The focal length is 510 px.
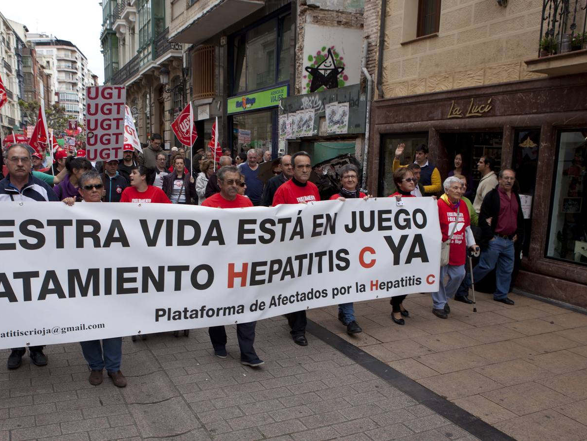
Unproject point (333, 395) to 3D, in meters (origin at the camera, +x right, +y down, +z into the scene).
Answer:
(0.33, 1.44, 4.23)

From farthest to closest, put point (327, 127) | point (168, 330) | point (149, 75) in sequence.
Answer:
point (149, 75), point (327, 127), point (168, 330)

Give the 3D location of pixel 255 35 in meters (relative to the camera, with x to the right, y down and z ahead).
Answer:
(-1.29, -6.24, 17.09)

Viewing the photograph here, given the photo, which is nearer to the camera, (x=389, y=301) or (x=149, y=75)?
(x=389, y=301)

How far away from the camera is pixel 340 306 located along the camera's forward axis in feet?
19.1

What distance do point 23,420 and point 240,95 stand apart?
610 inches

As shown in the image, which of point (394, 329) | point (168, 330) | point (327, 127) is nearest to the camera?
point (168, 330)

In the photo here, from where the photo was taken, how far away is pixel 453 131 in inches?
348

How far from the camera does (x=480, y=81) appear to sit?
27.2 feet

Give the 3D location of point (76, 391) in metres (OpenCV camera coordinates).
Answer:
(-1.77, 1.40, 4.02)

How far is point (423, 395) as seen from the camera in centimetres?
432

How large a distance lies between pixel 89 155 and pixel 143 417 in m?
3.82

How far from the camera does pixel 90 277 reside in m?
4.04

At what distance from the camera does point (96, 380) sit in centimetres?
413

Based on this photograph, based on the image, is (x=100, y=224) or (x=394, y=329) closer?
(x=100, y=224)

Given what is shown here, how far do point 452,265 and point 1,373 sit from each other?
16.3ft

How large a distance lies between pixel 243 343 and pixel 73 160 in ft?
12.3

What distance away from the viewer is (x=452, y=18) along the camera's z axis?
8.79 metres

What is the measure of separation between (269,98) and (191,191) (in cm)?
801

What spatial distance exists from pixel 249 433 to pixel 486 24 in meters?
7.25

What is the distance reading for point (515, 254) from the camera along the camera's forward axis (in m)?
7.56

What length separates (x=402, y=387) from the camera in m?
4.46

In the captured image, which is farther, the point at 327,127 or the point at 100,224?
the point at 327,127
